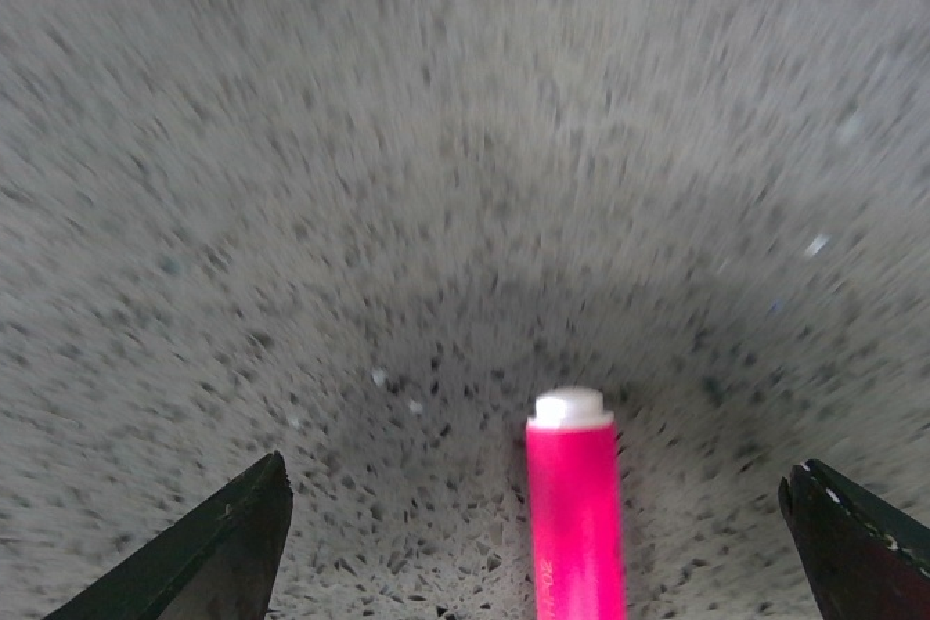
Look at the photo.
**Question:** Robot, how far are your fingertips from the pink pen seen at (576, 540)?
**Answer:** 2.0 centimetres

